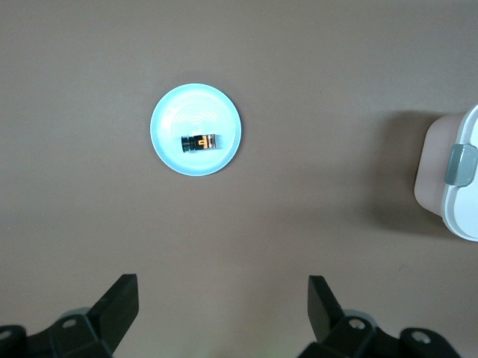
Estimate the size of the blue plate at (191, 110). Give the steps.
Real size ≈ 18.4 cm
Edges: (195, 83), (195, 175)
Size in the image = 175 − 83 = 92 px
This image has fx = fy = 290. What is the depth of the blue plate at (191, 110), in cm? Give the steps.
Distance = focal length × real size ÷ size in the image = 290 × 18.4 ÷ 92 = 58.0 cm
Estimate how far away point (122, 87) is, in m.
0.59
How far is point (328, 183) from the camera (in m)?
0.61
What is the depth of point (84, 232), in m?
0.64
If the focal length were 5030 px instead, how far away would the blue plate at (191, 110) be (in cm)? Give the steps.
Distance = focal length × real size ÷ size in the image = 5030 × 18.4 ÷ 92 = 1006.0 cm
